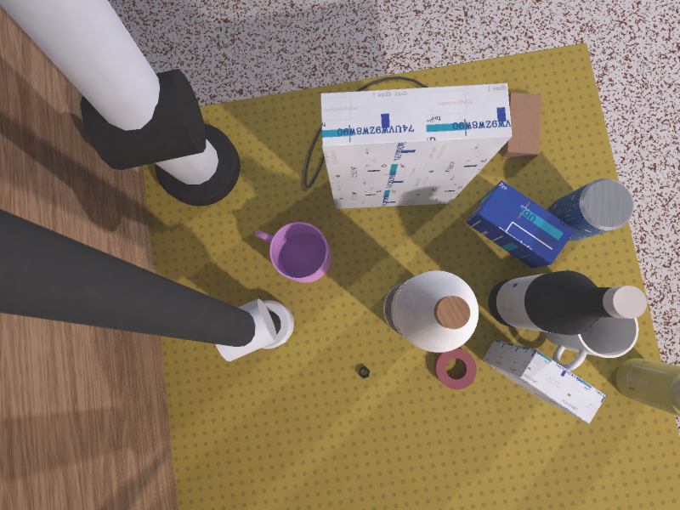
* **the box at pixel <545, 379> distance to camera (cm):** 53
* **larger camera distance the can at pixel <595, 208> or the bottle at pixel <433, 311>:** can
* **Distance (the box at pixel <545, 379>, the bottle at pixel <433, 311>) (cm):** 22
* **range to pixel <393, 127> (cm):** 44
* **sensor-to-pixel <189, 9> distance (cm):** 148
* **pixel <553, 246> z-depth (cm):** 63
* **pixel <88, 107> distance from lens (cm):** 50
* **pixel <613, 104> minus pixel <82, 128> depth (cm):** 81
